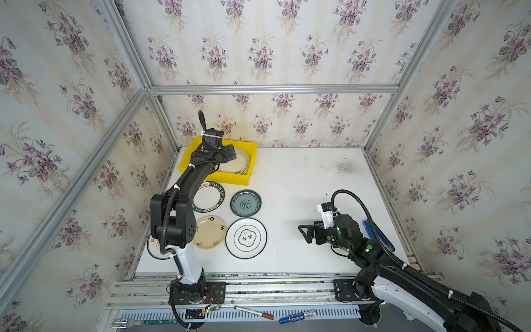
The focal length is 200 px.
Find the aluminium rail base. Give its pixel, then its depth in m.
(275, 295), 0.740 m
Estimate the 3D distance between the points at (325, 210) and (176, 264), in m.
0.502
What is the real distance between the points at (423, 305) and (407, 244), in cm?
43.0
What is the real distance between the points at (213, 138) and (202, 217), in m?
0.412
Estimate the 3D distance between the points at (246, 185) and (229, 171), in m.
0.120
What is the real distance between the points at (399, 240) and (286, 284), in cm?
54.4
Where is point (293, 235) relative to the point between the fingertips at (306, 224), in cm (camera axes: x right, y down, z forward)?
-4.6, 6.2, 5.2
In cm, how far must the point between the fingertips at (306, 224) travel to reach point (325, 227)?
10.5
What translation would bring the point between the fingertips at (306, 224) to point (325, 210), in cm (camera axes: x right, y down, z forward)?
5.1, -7.8, -9.0
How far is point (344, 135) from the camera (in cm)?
124.0
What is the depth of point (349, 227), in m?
0.603
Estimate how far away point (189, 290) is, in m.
0.643
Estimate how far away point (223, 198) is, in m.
0.990
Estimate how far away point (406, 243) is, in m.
0.892
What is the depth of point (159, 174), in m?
1.089
